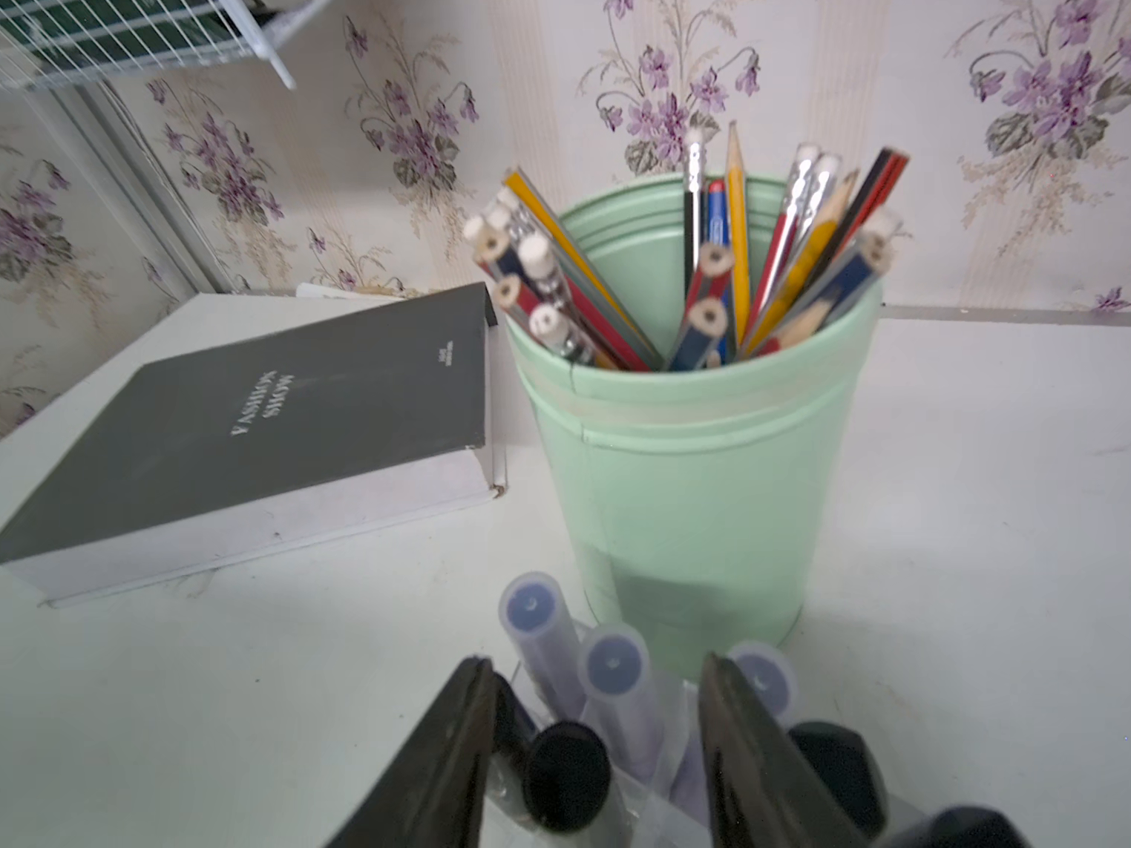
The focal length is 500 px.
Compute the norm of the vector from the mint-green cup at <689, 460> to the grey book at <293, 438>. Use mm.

257 mm

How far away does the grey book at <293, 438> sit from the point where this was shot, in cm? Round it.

29 cm

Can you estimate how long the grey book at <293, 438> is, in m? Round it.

0.27 m

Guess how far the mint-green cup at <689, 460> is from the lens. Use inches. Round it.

5 in

